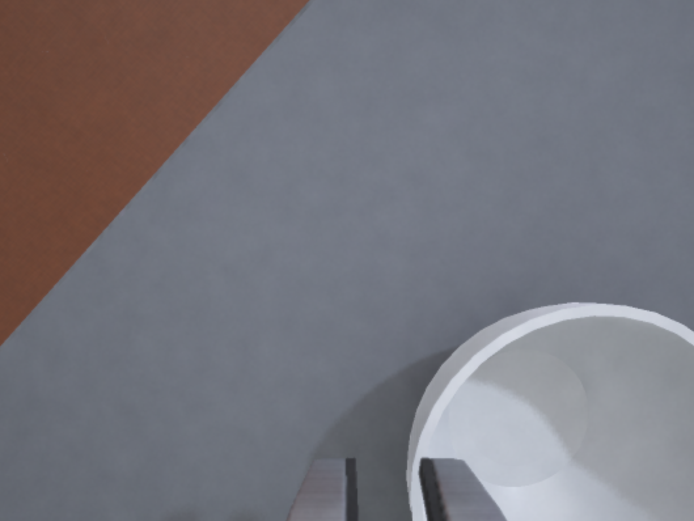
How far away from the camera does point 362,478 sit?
0.158 metres

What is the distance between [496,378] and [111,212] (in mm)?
1097

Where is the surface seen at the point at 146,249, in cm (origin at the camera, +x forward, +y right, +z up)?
(14.6, -7.0, 0.4)

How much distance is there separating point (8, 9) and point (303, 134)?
1.257m

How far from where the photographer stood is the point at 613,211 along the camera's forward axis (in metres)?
0.158

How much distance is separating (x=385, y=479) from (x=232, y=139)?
0.453 ft

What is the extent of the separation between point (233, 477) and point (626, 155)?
0.618 ft

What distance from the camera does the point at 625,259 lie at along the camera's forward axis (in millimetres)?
160

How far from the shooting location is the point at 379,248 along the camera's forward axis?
152mm

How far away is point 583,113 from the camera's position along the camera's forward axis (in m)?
0.155

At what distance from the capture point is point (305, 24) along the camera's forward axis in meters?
0.145

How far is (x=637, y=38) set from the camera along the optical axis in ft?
0.508

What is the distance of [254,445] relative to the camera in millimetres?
153

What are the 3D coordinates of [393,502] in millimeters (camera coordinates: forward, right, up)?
(159, 18, -94)

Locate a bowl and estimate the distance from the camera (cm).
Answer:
[597,445], 15.6 cm
